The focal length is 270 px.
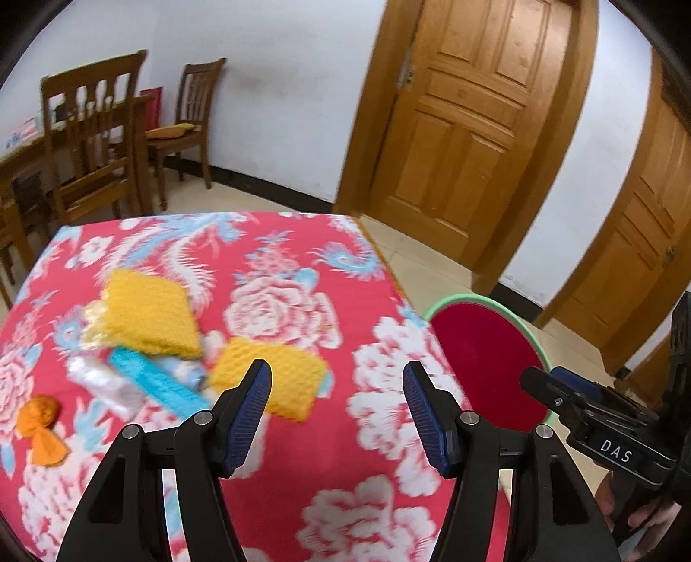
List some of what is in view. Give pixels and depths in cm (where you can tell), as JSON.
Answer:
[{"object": "red floral table", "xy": [302, 496], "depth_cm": 14.7}, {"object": "blue packet", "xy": [156, 382], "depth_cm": 13.4}, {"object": "orange crumpled wrapper", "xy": [41, 425]}, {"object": "clear plastic wrapper", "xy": [101, 384]}]

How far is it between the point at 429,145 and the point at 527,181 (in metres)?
0.569

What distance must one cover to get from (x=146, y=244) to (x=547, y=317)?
1.734 metres

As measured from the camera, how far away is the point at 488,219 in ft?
4.233

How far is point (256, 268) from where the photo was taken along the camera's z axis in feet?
1.000

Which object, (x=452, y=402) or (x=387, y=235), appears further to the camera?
(x=387, y=235)

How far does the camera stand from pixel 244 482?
0.476 ft

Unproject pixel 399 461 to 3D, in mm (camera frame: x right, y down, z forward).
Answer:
(48, 131, 179)

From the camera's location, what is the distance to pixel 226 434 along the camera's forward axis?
0.068m

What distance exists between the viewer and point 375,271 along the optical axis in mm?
345

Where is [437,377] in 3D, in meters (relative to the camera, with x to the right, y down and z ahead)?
(0.098, 0.081, 0.246)

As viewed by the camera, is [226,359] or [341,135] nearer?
[226,359]

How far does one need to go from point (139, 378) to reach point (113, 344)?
0.038 metres

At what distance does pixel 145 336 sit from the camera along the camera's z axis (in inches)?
5.75

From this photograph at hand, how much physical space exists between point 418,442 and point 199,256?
315 mm

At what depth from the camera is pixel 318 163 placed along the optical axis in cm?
133.2

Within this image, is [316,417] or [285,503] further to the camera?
[316,417]

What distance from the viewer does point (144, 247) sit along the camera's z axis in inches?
11.27
